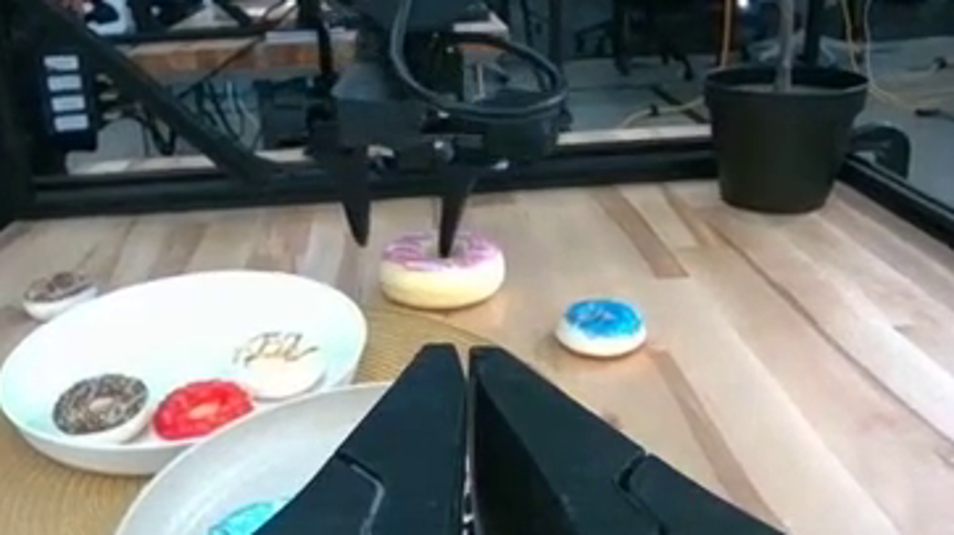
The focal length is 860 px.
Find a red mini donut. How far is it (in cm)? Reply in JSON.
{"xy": [209, 404], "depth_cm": 40.9}
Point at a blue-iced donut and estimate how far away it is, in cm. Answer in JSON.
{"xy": [602, 328], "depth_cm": 47.7}
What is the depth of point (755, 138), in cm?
64.8
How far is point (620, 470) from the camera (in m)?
0.072
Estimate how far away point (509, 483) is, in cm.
8.1
